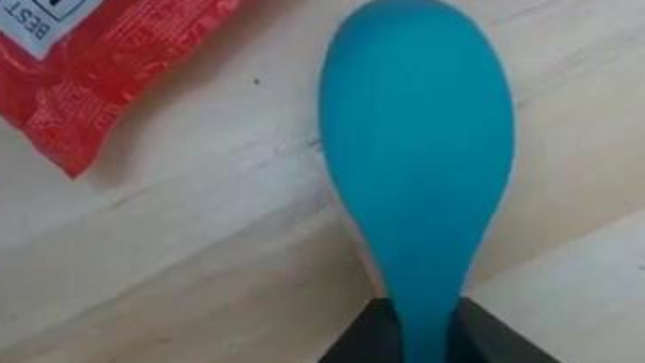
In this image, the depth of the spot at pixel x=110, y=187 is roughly 4in.
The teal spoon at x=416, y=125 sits 4in from the camera.
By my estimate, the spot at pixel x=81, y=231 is 4in from the camera.
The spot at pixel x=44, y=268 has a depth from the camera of 4in.
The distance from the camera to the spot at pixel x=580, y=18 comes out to 4in.
